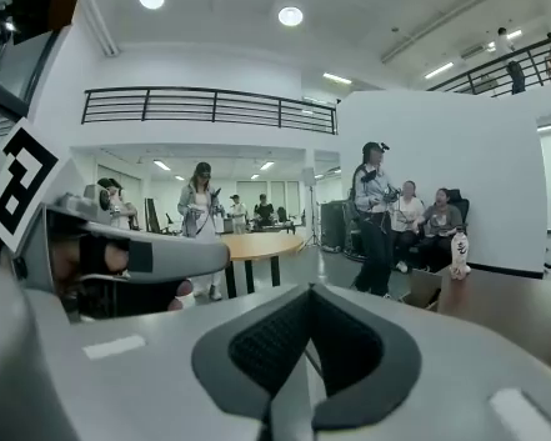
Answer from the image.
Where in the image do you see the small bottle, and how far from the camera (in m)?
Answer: <459, 250>, 0.51 m
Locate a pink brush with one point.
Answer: not found
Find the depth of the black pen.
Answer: not visible
